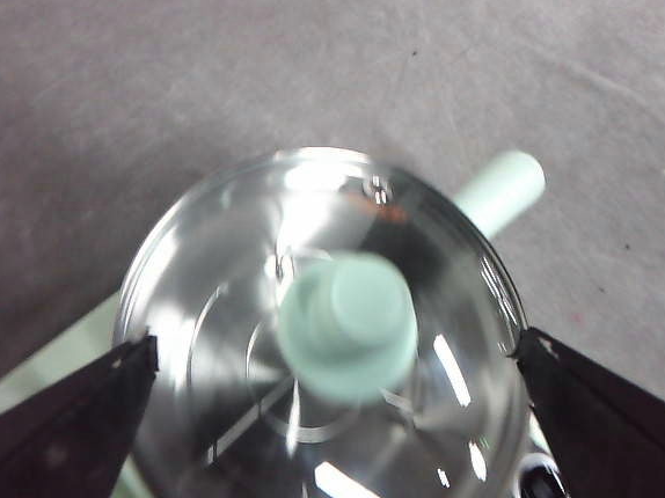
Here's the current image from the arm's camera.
How much should the hand move in the plane normal to the approach direction to point right at the lid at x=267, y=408? Roughly is fine. Write numbers in words.
Left: three centimetres and down: seven centimetres
what's the forward distance to the lid from the fingertips along the gripper's axis
Roughly is fine. Write numbers in words.
Seven centimetres
